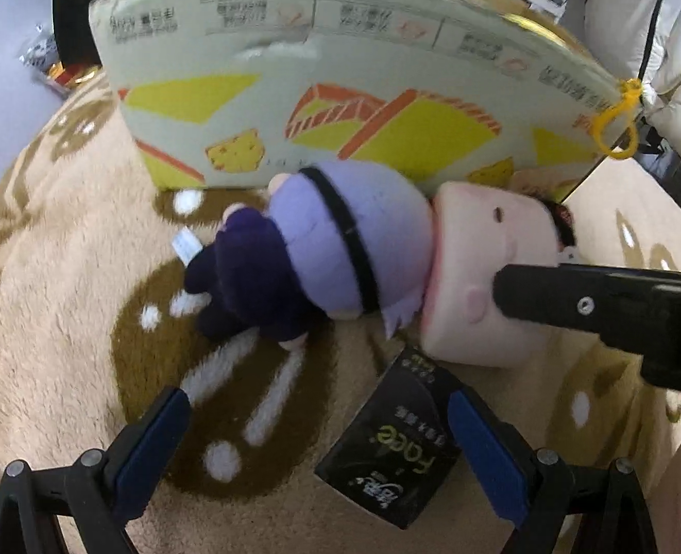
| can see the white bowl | no |
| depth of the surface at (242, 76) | 9.5 cm |
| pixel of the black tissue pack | (390, 452) |
